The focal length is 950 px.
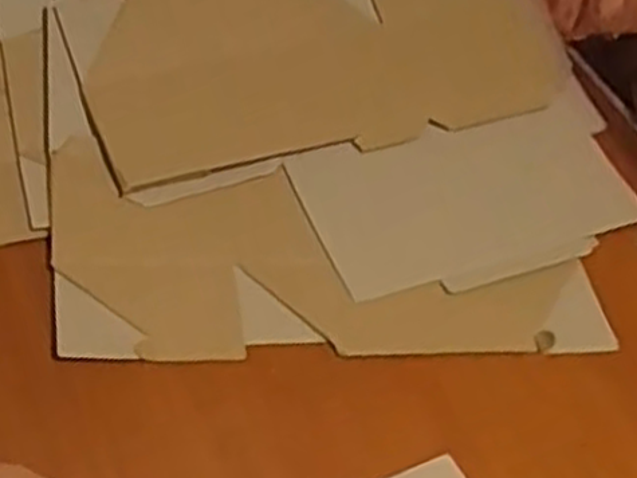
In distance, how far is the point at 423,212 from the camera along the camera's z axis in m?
0.752

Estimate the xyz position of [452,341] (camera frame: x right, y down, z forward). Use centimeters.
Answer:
(9.2, 7.2, 69.4)

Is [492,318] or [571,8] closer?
[492,318]

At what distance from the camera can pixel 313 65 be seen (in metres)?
0.786

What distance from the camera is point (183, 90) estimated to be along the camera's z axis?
2.440 feet

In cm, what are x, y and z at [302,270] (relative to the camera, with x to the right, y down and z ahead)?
(-1.3, 2.3, 70.7)

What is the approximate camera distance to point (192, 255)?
684 millimetres

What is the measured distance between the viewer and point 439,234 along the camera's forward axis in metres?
0.745

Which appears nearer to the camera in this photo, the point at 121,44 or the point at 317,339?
the point at 317,339

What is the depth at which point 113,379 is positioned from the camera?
2.063 ft

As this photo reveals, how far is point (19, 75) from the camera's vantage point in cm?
73.3

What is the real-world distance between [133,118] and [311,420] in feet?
0.870

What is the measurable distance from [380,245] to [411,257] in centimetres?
2.4

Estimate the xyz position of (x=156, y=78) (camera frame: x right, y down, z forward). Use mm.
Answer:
(-128, -127, 740)

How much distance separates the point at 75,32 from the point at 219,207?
0.190m

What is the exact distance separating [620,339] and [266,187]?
0.910 ft

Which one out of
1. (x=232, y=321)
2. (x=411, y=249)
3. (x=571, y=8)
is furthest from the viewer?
(x=571, y=8)

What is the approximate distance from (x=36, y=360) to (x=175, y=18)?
1.009ft

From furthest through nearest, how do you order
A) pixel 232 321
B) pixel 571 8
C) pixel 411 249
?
pixel 571 8
pixel 411 249
pixel 232 321

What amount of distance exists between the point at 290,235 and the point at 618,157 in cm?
31.7

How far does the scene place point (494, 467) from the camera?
649 mm

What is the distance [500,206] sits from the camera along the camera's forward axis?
776 mm
